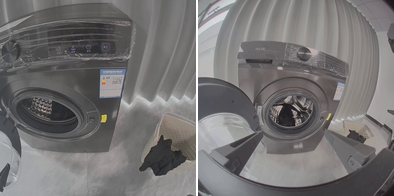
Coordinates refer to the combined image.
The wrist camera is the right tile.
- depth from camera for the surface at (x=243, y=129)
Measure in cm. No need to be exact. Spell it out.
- Seventeen centimetres
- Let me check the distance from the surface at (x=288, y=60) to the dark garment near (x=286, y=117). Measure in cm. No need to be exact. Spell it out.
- Fifty-one centimetres
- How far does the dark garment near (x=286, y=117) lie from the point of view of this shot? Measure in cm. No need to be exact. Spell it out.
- Sixty-three centimetres
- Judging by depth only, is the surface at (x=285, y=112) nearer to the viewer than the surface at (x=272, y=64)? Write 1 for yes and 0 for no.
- 0
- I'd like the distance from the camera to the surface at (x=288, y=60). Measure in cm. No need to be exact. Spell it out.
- Twenty-four centimetres
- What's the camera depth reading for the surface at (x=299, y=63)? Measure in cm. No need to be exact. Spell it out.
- Twenty-five centimetres
